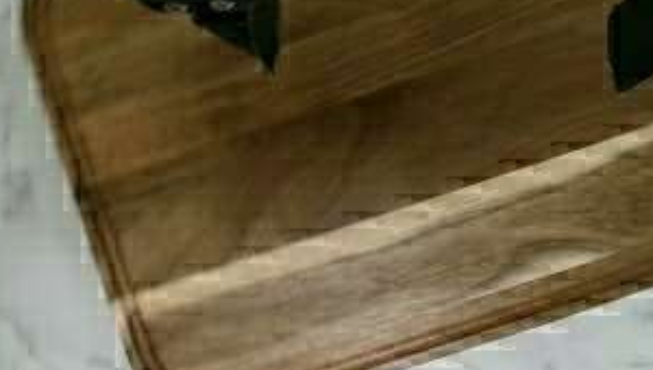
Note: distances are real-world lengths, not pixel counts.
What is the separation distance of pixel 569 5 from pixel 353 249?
20.0 cm

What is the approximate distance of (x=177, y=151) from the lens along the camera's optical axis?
15.93 inches

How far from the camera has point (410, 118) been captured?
410mm

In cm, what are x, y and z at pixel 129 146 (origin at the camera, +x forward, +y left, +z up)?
(40.4, 11.9, 2.3)

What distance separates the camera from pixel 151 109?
1.338 ft

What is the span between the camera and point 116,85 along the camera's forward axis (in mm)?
409

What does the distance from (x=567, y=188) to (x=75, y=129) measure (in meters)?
0.298

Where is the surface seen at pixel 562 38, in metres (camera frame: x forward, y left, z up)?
(0.417, -0.144, 0.089)

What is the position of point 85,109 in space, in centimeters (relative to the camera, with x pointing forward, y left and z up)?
(40.7, 14.6, 4.6)

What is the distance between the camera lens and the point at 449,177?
1.328 ft

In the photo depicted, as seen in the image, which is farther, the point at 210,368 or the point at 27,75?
the point at 27,75

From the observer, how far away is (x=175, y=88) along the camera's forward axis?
0.410 m

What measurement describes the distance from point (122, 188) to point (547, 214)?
254 millimetres

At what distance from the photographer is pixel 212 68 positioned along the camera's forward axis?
1.354ft

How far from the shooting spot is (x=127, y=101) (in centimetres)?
40.8

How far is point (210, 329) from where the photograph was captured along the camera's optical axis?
390 mm

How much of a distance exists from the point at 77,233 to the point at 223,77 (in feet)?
0.432

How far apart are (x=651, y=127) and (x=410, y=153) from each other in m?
0.145

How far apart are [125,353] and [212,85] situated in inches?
6.74
